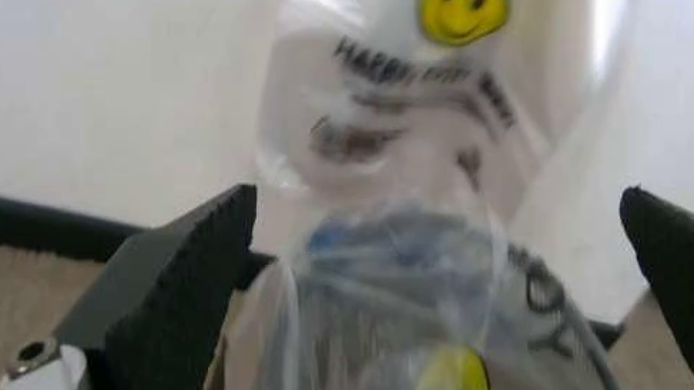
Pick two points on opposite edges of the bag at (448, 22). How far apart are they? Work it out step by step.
Real span ~ 27.5 cm
Opposite edges: (281, 4), (617, 41)
Apparent span = sqrt((617 - 281)**2 + (41 - 4)**2) = 338 px
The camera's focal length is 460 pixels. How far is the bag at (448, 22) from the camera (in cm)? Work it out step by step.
Distance from the camera = focal length * real span / apparent span = 460 * 27.5 / 338 = 37.4 cm
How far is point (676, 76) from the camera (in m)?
0.535
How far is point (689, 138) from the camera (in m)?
0.591
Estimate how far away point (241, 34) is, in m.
0.417
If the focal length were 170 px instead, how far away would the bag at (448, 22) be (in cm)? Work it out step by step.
Distance from the camera = focal length * real span / apparent span = 170 * 27.5 / 338 = 13.8 cm
